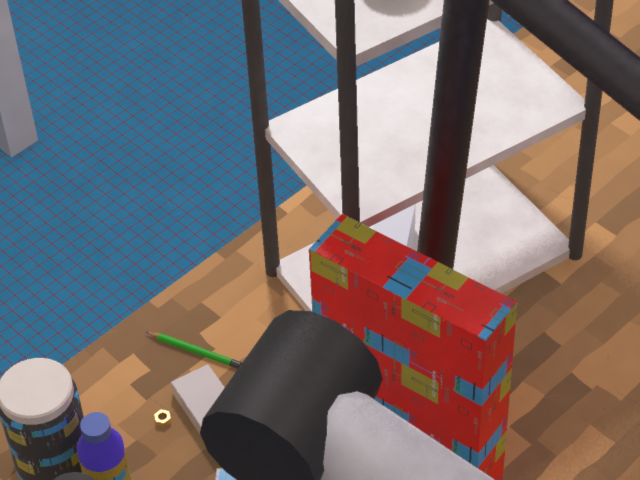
spatial distance the jar at 41,418 to the pen at 196,349 = 0.3 metres
measured depth of the box at 423,337 = 1.6 metres
less depth (the bottle at 102,449 vs the point at 462,265) = The bottle at 102,449
the bottle at 102,449 to the box at 423,337 straight line = 0.4 metres
d(the point at 34,472, the point at 401,63) = 0.6 metres
camera-to-pen at 196,349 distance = 1.9 metres
spatial distance the point at 462,265 to the point at 154,103 = 1.6 metres
distance camera to the jar at 41,418 = 1.7 metres
